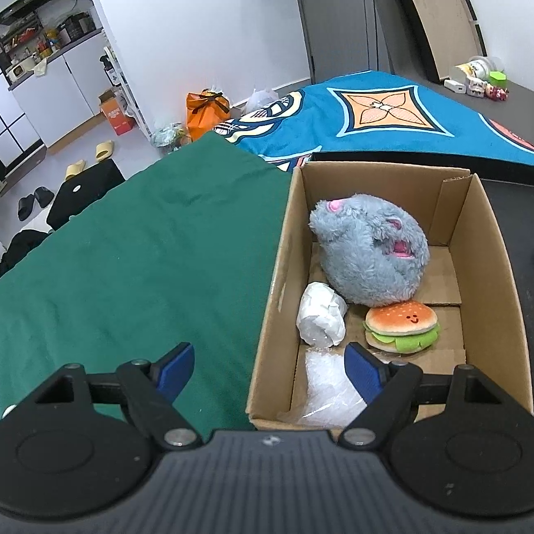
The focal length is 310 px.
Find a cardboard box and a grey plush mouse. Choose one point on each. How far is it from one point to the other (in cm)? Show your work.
Cardboard box: pixel (122, 123), depth ≈ 157.1 cm
Grey plush mouse: pixel (373, 247), depth ≈ 20.2 cm
Offset across the image ≈ 134.2 cm
Depth offset = 157.1 − 20.2 = 136.9 cm
Distance = √(offset across the image² + depth offset²) = √(134.2² + 136.9²) = 191.7 cm
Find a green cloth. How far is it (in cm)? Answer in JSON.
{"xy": [170, 260], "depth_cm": 34.3}
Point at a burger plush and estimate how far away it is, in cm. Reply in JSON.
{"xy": [403, 327], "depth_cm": 19.2}
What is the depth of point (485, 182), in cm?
30.0
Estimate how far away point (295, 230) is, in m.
0.21
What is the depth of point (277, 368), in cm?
17.3
